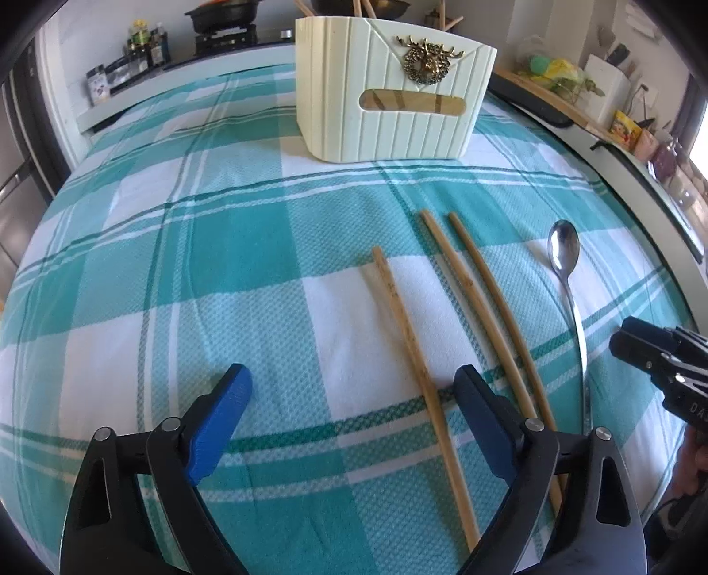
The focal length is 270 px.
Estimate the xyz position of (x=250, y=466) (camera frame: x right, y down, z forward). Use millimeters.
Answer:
(-43, 73, 93)

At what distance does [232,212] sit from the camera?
0.558 feet

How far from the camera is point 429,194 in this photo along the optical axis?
194 mm

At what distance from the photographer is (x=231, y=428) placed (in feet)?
0.282

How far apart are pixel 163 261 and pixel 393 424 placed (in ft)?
0.535

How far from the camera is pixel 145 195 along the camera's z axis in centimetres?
18.2

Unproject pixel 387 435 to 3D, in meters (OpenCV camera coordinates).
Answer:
(0.015, 0.061, 0.105)

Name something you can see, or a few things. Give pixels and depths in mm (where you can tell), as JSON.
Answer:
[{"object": "holder", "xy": [394, 89], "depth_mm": 161}, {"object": "dull brass-coloured metal ornament", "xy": [427, 60]}]

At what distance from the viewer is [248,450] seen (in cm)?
9.6

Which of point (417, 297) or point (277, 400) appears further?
point (417, 297)

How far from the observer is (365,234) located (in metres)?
0.164

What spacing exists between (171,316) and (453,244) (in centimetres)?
17.6

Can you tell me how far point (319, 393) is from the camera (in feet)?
0.371

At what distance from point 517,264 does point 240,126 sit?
306mm

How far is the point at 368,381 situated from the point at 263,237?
0.343 ft

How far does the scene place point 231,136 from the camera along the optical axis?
0.772ft

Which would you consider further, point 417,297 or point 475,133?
point 475,133

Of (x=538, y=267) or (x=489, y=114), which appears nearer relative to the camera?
(x=538, y=267)
